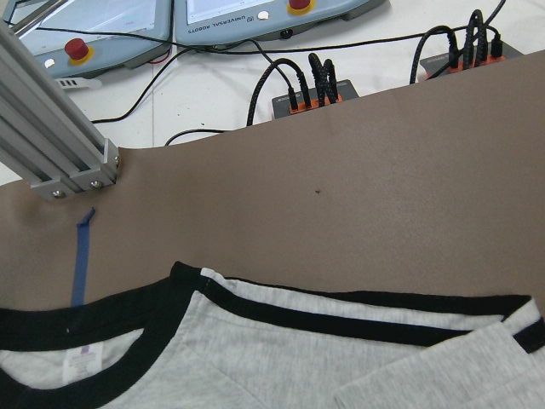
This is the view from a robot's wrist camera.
The depth of the white care label seen at (82,364) is 256 millimeters.
Width-wise, the white care label seen at (82,364) comes in at 27 millimeters.
